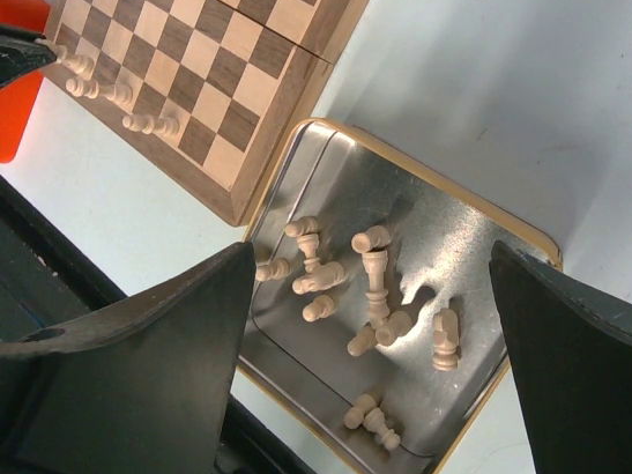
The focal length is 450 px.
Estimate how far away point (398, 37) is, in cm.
31.5
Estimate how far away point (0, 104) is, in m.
0.451
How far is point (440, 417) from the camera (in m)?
0.308
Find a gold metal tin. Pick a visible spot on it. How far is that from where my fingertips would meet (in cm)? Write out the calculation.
Where the fingertips would meet: at (371, 251), depth ~ 14.9 cm
Gold metal tin: at (469, 227), depth ~ 29.7 cm
Ahead = object depth - fingertip depth = 29.7 - 14.9 = 14.8 cm
Right of the fingertips ~ 6.3 cm
Down from the fingertips ~ 0.1 cm
Total distance = sqrt(ahead**2 + right**2 + down**2) = sqrt(14.8**2 + 6.3**2 + 0.1**2) = 16.1 cm
